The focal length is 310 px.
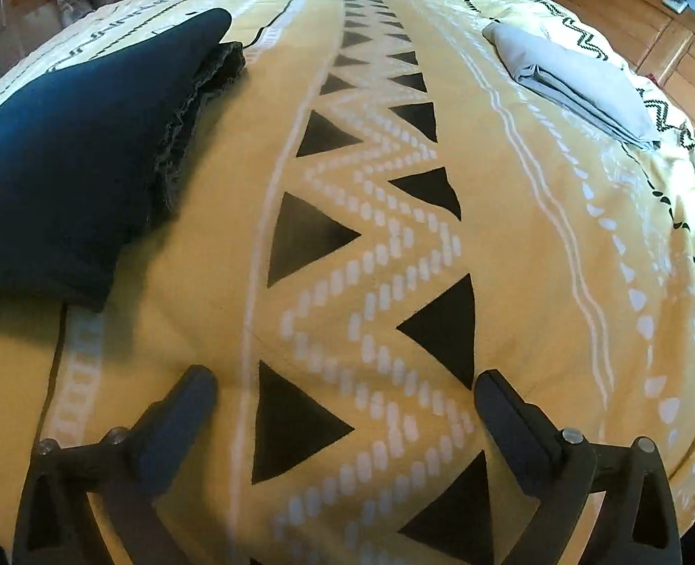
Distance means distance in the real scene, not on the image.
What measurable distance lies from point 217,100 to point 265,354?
0.18 metres

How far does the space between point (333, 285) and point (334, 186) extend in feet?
0.17

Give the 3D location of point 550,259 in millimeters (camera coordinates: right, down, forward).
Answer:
(106, -12, 134)

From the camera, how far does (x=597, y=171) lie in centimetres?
18.2

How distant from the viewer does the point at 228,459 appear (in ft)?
0.28

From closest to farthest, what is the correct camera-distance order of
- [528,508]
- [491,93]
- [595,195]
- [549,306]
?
[528,508] → [549,306] → [595,195] → [491,93]

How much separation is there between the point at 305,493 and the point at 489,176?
0.603ft

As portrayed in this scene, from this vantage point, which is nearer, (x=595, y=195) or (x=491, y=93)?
(x=595, y=195)

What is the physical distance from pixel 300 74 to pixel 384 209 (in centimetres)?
15.5

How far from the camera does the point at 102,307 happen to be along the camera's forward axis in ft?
0.30

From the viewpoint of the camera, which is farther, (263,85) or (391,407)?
(263,85)

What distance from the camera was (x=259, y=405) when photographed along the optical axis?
97 mm

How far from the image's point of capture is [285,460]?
0.09 metres

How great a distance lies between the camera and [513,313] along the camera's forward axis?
12.1 centimetres

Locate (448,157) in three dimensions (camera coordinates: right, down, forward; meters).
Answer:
(0.061, -0.076, 0.167)

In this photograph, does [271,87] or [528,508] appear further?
[271,87]

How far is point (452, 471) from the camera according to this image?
90 millimetres

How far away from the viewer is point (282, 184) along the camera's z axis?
0.14 meters

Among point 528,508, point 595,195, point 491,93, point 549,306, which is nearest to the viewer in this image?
point 528,508

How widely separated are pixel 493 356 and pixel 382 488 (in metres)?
0.07

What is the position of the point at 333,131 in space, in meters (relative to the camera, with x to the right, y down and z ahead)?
(-0.008, -0.089, 0.165)

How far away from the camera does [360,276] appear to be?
0.12m

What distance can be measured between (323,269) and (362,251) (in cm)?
1.9
